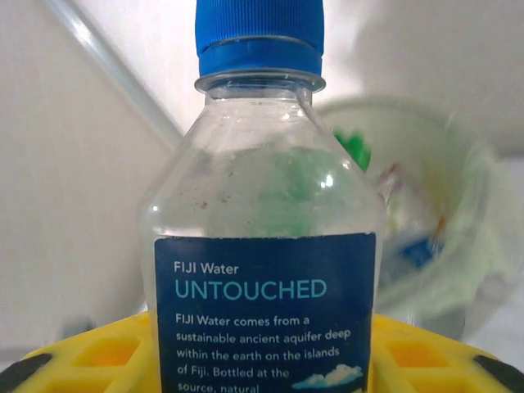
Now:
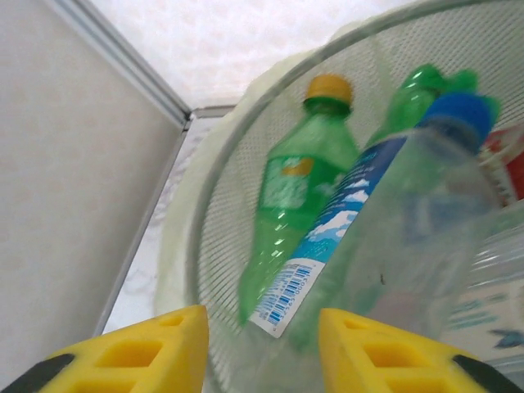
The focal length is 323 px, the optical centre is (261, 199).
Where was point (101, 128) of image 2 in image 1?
[146, 178]
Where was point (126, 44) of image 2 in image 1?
[171, 121]
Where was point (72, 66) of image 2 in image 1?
[132, 134]
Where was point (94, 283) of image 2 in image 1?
[124, 298]
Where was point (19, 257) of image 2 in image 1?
[76, 265]
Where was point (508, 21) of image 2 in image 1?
[368, 113]
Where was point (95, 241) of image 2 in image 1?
[129, 263]
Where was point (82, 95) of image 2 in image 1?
[136, 154]
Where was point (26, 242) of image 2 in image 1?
[83, 255]
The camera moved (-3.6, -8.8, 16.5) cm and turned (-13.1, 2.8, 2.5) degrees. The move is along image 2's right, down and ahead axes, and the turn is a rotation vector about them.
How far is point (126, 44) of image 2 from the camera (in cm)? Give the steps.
In image 1: (171, 121)
Lens distortion: small
Without the rotation = (171, 121) rotated by (13.1, -2.8, -2.5) degrees = (140, 40)
Shift in x = 140 − 126 = 14 px
Pixels from centre = 140 − 261 = -121 px
Depth = (focal length × move right − pixels from centre × move ahead) / shift = (323 × (-3.6) − (-121) × 16.5) / 14 = (-1162.8 − (-1996.5)) / 14 = 833.7 / 14 = 59.6 cm
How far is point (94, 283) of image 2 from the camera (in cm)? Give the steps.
In image 1: (124, 298)
Lens distortion: small
Without the rotation = (124, 298) rotated by (13.1, -2.8, -2.5) degrees = (114, 228)
Shift in y = 228 − 283 = -55 px
Pixels from centre = 228 − 199 = 29 px
Depth = (focal length × move down − pixels from centre × move ahead) / shift = (323 × (-8.8) − 29 × 16.5) / (-55) = (-2842.4 − 478.5) / (-55) = -3320.9 / (-55) = 60.4 cm
